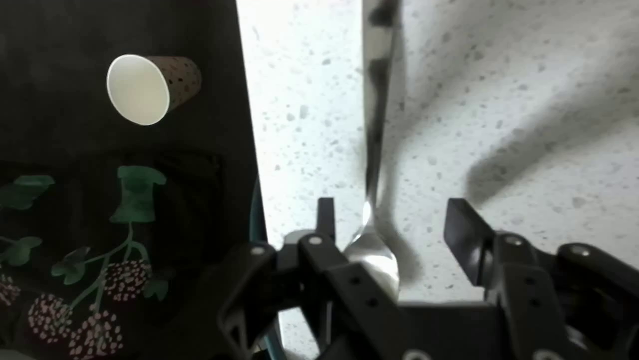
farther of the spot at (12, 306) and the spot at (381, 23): spot at (12, 306)
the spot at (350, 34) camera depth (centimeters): 14.6
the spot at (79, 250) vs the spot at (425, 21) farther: spot at (79, 250)
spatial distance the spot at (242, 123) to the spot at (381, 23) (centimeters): 45.9
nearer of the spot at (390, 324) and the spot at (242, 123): spot at (390, 324)
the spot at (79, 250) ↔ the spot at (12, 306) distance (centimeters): 10.6
